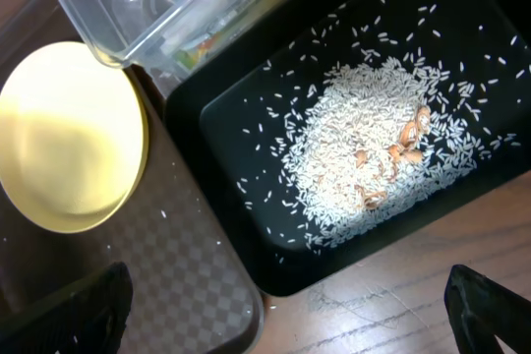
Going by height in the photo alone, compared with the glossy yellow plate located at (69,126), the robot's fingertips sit lower.
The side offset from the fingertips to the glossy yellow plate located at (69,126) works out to 0.224 meters to the left.
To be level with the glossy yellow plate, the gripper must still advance 0.245 meters.
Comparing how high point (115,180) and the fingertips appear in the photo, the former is higher.
